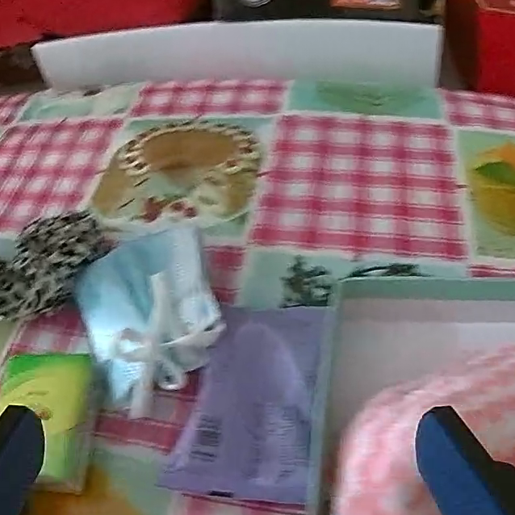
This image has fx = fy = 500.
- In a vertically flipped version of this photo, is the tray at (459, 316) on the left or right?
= right
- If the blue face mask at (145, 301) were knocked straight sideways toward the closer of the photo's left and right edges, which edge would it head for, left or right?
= left
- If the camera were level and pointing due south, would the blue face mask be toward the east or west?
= east
